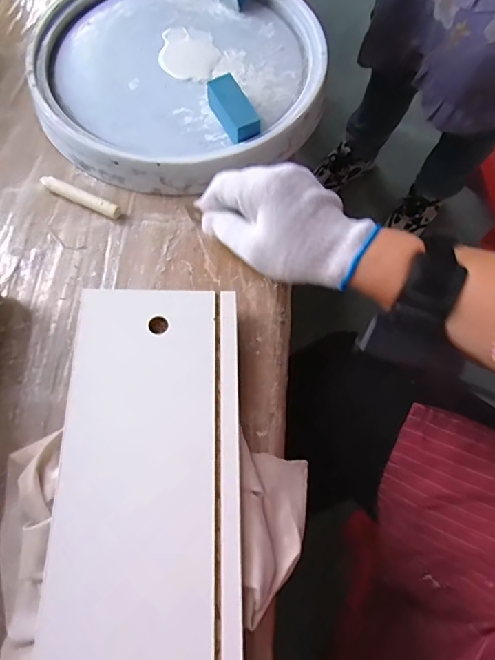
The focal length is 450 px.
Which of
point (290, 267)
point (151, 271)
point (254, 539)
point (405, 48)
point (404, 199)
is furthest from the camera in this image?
point (404, 199)

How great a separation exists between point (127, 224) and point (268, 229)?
0.486 feet

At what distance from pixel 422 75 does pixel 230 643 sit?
3.421ft

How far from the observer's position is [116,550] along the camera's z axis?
12.18 inches

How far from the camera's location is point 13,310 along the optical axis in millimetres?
370

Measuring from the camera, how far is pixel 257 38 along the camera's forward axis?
467mm

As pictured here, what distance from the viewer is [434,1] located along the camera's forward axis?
79.2cm

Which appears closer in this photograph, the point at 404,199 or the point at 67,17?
the point at 67,17

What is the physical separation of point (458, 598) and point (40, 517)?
1.163 ft

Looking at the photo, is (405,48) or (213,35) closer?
(213,35)

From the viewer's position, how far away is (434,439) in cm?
39.7

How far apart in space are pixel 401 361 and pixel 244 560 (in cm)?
16.7

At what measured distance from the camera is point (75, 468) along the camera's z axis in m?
0.301

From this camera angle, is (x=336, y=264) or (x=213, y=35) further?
(x=213, y=35)

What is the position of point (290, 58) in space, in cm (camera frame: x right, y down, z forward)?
(4.5, -28.7, 46.2)

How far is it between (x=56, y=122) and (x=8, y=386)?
241 millimetres

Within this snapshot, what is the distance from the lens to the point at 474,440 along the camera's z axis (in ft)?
1.306

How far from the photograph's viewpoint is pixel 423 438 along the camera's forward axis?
40.0cm

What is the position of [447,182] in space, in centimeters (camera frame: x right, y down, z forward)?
(58.8, -43.7, 132.0)

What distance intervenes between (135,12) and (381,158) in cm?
137.2

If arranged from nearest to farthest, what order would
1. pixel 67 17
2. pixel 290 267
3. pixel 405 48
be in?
pixel 290 267
pixel 67 17
pixel 405 48

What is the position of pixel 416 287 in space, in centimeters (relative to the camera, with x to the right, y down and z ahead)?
(11.7, -3.0, 31.2)

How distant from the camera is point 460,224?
1503 millimetres
